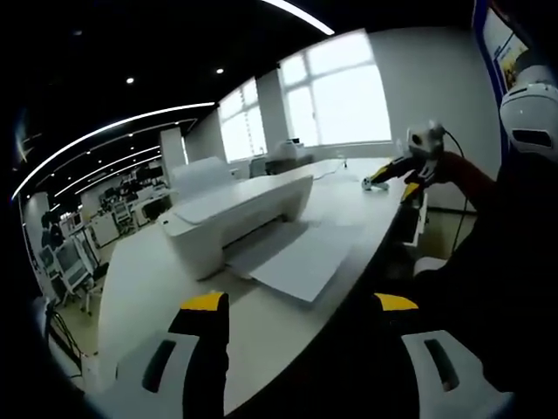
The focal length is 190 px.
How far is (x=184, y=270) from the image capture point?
41.5cm

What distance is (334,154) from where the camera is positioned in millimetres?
2682

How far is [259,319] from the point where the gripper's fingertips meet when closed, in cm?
19.0

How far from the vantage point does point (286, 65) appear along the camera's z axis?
2.525 metres

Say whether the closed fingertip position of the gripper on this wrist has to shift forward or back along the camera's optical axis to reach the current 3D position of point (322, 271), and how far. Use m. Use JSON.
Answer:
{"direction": "forward", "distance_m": 0.157}

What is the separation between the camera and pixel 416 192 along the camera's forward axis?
0.346 meters

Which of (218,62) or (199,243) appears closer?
(199,243)

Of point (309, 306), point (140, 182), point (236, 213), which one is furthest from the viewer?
point (140, 182)

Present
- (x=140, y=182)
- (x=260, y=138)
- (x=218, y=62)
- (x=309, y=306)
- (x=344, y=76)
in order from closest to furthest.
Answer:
(x=309, y=306), (x=344, y=76), (x=218, y=62), (x=260, y=138), (x=140, y=182)

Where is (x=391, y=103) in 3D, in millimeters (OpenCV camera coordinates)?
(1241, -1383, 1831)

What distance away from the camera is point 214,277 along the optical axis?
1.242ft

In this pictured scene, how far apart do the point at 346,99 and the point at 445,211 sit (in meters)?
2.114

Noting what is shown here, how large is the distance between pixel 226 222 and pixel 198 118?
19.879 ft

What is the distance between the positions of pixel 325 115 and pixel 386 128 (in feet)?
3.157

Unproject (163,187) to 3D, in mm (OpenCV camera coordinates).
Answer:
(-2674, -487, 3020)

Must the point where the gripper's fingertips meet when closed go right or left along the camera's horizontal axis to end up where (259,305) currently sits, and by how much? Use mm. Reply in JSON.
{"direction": "left", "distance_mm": 60}

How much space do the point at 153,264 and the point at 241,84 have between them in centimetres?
419.3

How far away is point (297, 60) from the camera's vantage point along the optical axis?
2.358 m

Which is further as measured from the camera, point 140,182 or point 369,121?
point 140,182

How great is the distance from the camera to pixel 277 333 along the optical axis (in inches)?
8.90

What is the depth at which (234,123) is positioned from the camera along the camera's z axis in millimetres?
3958

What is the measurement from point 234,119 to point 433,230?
14.638 feet

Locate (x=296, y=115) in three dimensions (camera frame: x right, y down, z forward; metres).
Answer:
(0.013, -1.629, 2.851)

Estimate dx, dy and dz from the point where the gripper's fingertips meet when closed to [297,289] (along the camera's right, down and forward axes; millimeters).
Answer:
(6, 66, 134)

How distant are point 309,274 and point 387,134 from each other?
2448mm

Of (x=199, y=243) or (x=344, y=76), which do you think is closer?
(x=199, y=243)

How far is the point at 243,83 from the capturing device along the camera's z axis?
323.9 cm
